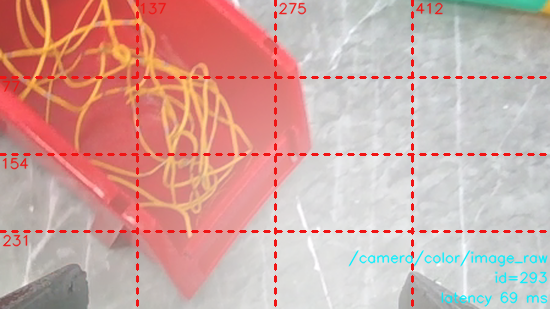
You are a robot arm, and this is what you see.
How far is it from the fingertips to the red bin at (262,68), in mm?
158 millimeters
